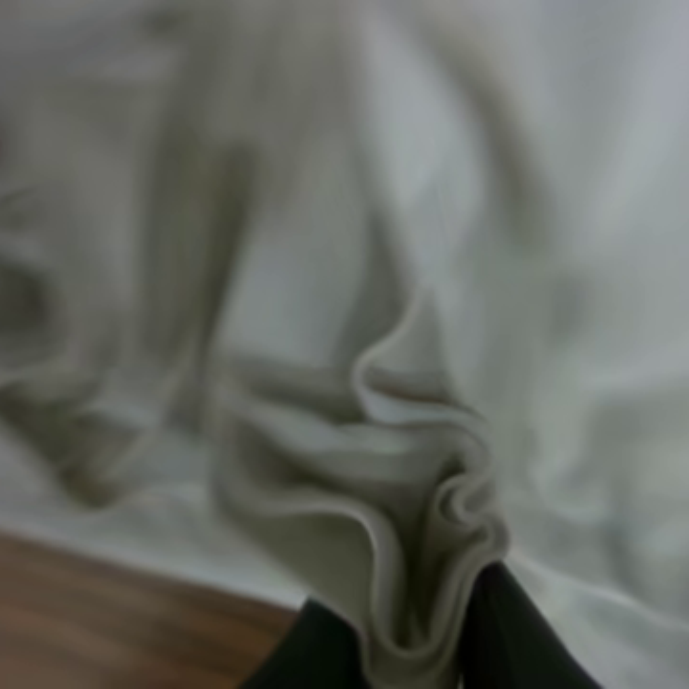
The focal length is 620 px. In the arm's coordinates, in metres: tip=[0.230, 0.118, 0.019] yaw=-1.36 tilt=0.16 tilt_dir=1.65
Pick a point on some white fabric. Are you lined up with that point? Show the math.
White fabric: pixel (636, 255)
Where the gripper would land: (446, 489)
Error right in the image ≈ 0.029 m
Error up in the image ≈ 0.044 m
Image right, in the arm's axes = (cos(yaw), sin(yaw)) = (cos(-1.36), sin(-1.36)) = (0.209, -0.978)
Image up, in the arm's axes = (-sin(yaw), cos(yaw)) = (0.978, 0.209)
Move = error right × image right + error up × image up = 0.029 × (0.209, -0.978) + 0.044 × (0.978, 0.209) = (0.049, -0.019) m
Goal = tip + move = (0.230, 0.118) + (0.049, -0.019) = (0.279, 0.099) m
Length of the move = √(0.049² + (-0.019)²) = 0.053 m
Lined up (within 0.02 m)? 0.053 ≥ 0.02, so no
